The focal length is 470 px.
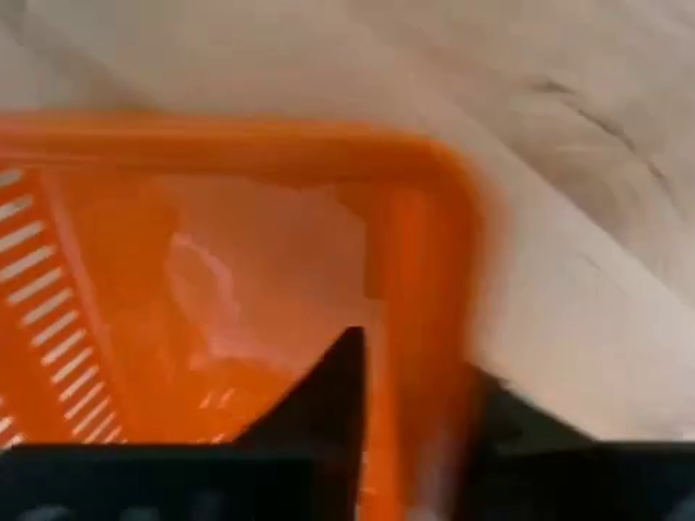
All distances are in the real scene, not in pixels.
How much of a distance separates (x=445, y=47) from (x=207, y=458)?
0.255 feet

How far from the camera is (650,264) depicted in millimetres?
98

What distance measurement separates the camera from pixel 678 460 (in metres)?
0.036

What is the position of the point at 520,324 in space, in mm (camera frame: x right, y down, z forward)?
(41, 15, 112)

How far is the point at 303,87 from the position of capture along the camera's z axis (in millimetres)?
93

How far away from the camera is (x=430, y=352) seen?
3.48 inches

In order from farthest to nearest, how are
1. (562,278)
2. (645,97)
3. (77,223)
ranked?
(77,223), (562,278), (645,97)

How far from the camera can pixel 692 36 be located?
7.7cm

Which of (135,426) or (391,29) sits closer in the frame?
(391,29)

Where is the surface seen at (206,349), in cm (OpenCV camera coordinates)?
(-4.3, 2.7, 14.2)

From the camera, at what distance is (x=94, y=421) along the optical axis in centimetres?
15.9

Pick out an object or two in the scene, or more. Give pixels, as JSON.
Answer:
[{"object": "orange basket", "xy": [419, 290]}]

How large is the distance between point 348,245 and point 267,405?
65mm

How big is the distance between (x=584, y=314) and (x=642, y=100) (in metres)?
0.047

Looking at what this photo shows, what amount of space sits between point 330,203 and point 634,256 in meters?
0.066

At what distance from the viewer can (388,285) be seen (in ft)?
0.378

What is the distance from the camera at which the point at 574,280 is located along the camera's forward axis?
10.4cm

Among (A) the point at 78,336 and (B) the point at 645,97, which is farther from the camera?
(A) the point at 78,336
